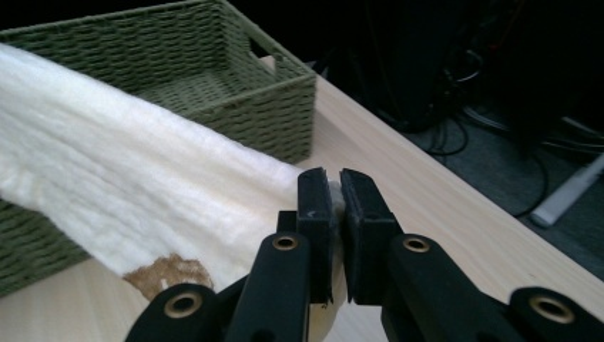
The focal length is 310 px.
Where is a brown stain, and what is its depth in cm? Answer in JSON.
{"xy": [173, 271], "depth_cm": 11.6}
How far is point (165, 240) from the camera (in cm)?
11.9
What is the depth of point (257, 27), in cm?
40.0
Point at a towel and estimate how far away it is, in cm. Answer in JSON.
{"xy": [167, 197], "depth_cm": 11.5}
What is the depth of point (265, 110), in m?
0.32
